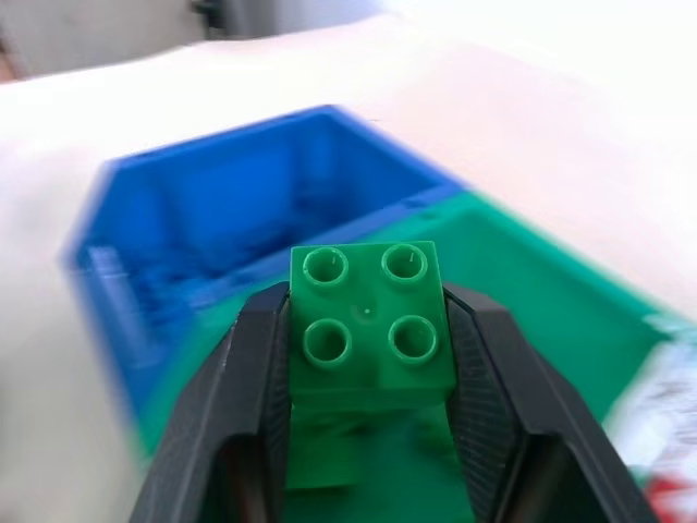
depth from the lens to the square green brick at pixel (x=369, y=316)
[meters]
0.084m
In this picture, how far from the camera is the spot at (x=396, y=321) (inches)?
3.2in
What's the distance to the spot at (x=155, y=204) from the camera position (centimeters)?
23.3cm
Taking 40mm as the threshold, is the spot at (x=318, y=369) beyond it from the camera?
Yes
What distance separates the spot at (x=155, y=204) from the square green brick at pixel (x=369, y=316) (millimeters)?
188mm
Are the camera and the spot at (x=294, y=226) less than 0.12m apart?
No
